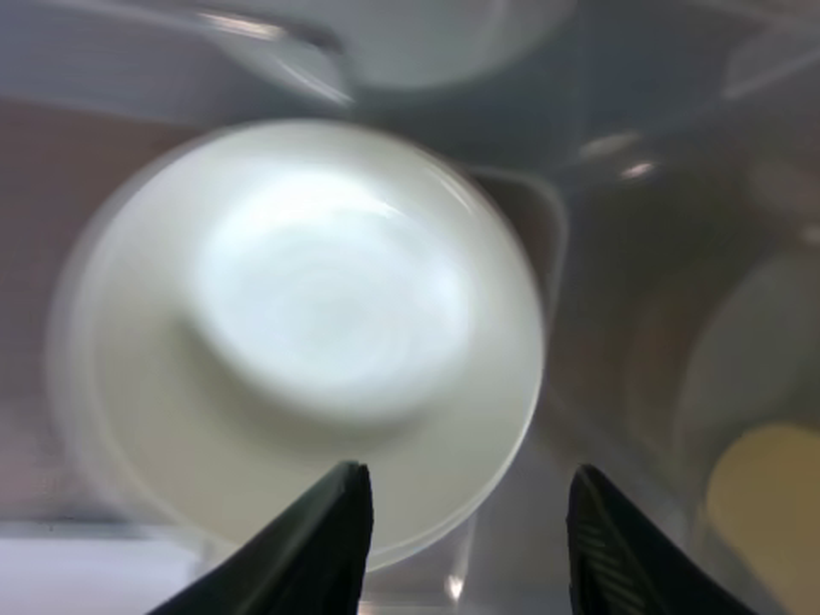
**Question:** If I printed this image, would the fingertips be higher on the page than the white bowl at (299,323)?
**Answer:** no

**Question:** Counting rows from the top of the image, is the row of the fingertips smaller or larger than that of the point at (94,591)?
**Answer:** smaller

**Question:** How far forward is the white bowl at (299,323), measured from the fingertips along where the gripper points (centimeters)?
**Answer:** 9.7 cm

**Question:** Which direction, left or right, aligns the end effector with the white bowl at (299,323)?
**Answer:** left

